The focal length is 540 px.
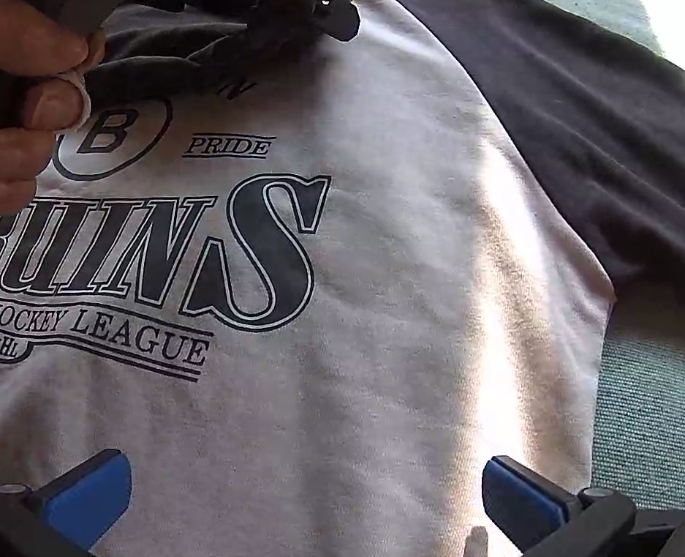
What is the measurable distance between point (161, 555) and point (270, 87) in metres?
0.202

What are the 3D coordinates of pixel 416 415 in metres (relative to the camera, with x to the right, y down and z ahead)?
(0.024, 0.043, 0.169)

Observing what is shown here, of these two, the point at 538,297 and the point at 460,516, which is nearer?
the point at 460,516

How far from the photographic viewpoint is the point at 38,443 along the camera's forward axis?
160 millimetres

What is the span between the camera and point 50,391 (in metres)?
0.166

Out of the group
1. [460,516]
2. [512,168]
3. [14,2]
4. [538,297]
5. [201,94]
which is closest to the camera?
[14,2]

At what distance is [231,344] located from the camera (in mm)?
183

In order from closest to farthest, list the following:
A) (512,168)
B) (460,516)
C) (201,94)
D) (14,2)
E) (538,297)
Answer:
(14,2) → (460,516) → (538,297) → (512,168) → (201,94)

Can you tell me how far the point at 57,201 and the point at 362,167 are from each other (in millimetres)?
136

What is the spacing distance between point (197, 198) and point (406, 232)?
0.081m

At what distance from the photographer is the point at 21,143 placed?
13.2 cm

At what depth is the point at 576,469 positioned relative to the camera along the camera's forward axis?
0.150 metres

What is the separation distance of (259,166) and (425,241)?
73 mm

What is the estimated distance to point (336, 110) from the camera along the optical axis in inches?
9.15

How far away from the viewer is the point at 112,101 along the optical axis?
24.8cm

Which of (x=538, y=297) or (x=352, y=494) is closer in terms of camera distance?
(x=352, y=494)

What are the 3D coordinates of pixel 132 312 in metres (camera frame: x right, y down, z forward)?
(-0.073, 0.011, 0.182)

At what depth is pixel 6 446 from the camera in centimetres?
15.8

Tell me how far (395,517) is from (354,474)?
19 millimetres

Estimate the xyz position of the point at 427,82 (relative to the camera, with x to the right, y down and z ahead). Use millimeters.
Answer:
(40, -91, 241)

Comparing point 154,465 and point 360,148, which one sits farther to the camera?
point 360,148

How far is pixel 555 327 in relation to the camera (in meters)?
0.175

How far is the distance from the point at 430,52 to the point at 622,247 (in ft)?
0.439
